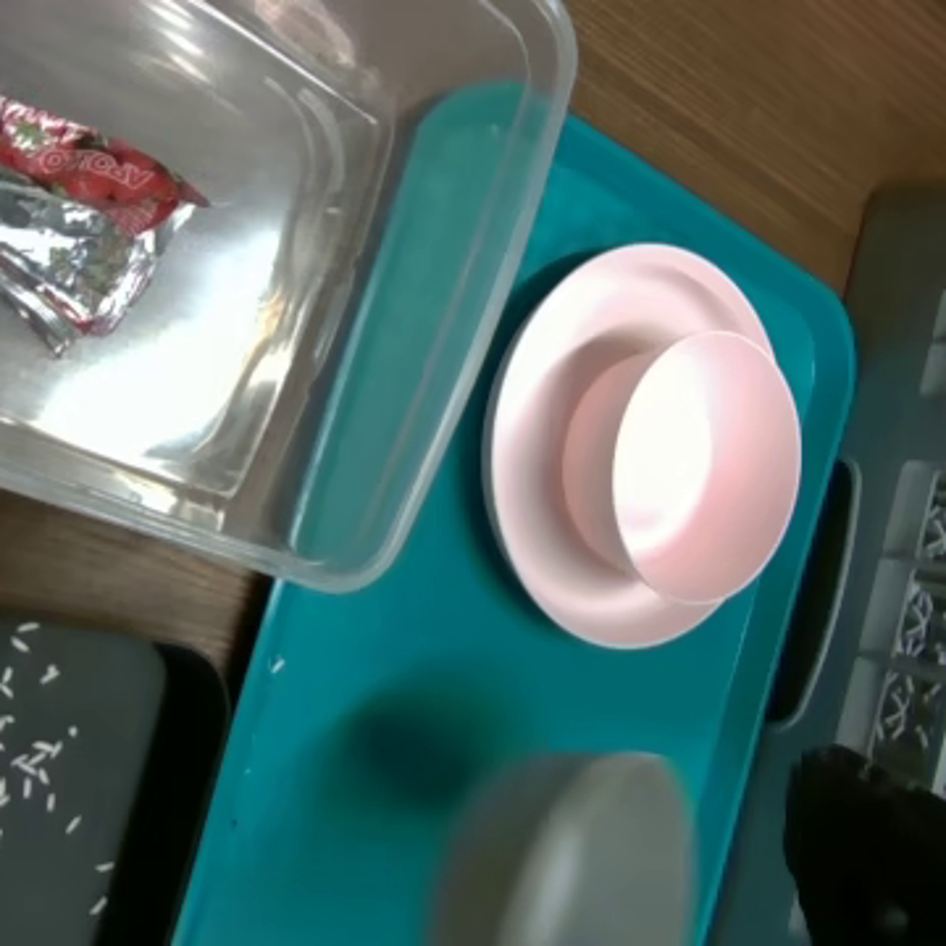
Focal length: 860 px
Guess how far the red-and-silver foil wrapper at (61,208) is from the lens. Report lengths in cm.
Somewhere near 25.5 cm.
In the image seen by the wrist camera, must the arm shift upward or downward to aim at the red-and-silver foil wrapper at (61,208)?
Up, in its own frame.
Determine the left-right offset of the red-and-silver foil wrapper at (61,208) from the fingertips. Report lengths in cm.
My estimate is 9.6 cm left.
